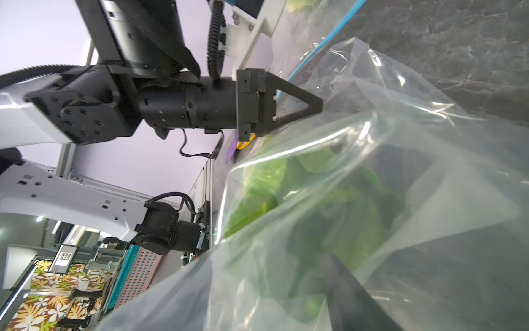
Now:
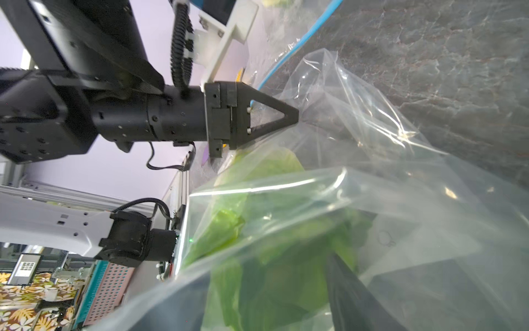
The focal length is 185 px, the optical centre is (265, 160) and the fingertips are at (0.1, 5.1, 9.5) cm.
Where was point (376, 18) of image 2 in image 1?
[403, 12]
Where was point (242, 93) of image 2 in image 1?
[269, 81]
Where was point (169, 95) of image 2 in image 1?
[203, 84]
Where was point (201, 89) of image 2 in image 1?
[233, 77]
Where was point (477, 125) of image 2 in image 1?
[515, 105]
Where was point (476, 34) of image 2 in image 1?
[513, 16]
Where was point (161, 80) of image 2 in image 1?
[198, 68]
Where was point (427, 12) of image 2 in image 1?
[458, 1]
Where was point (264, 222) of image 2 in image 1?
[292, 195]
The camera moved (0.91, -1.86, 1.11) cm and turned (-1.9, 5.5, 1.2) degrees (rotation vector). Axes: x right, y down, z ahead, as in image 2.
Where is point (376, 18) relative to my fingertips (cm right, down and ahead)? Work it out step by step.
In image 1: (403, 12)
Lens distortion: small
With the camera's turn undone = (403, 12) rotated by (1.9, -5.5, -1.2) degrees = (377, 9)
Shift in y = 9 - 18 = -9 px, too small to triangulate
Depth: about 20.9 cm
Right of the camera: about 12.5 cm
Down from the camera: about -15.0 cm
From the fingertips = (right, down, depth) - fingertips = (12.5, -15.0, 20.9) - (0.1, 5.1, 9.5) = (12.4, -20.1, 11.4) cm
Between the fingers? no
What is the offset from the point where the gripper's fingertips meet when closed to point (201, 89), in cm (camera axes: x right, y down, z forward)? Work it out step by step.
In image 1: (233, 77)
Lens distortion: small, but non-square pixels can throw off triangulation
Depth: about 18.0 cm
Right of the camera: about -6.2 cm
Down from the camera: about -6.5 cm
From the fingertips = (right, down, depth) - fingertips = (-6.2, -6.5, 18.0) - (0.1, 5.1, 9.5) = (-6.3, -11.6, 8.5) cm
Between the fingers? no
